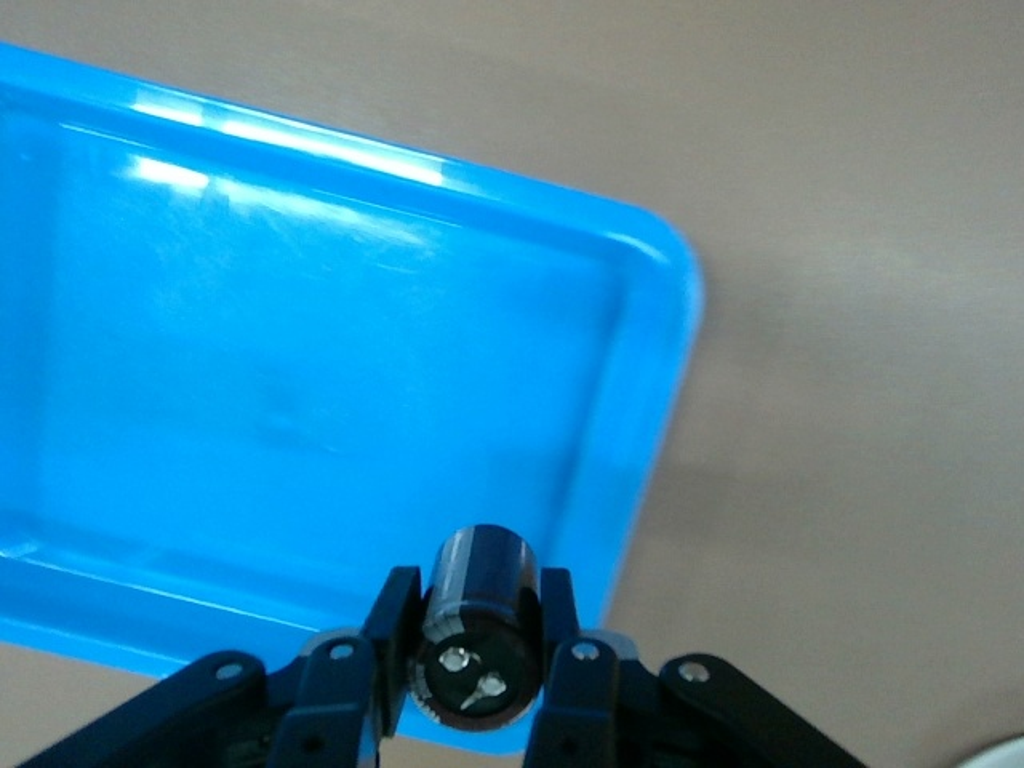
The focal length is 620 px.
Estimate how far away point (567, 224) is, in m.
0.244
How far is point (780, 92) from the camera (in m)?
0.256
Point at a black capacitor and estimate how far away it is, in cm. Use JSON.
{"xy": [474, 671], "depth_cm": 13.4}
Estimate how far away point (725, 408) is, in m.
0.289
